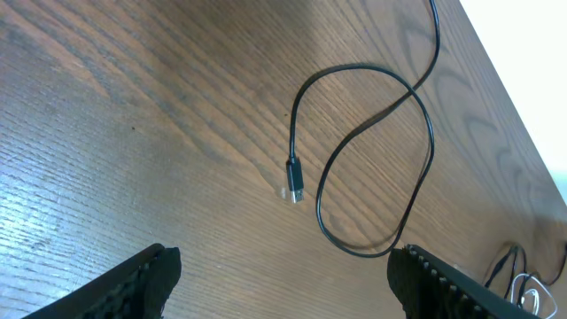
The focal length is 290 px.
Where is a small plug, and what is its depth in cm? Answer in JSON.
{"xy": [294, 164], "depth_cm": 28.7}
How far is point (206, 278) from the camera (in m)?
0.261
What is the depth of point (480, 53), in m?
0.435
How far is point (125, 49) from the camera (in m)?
0.202
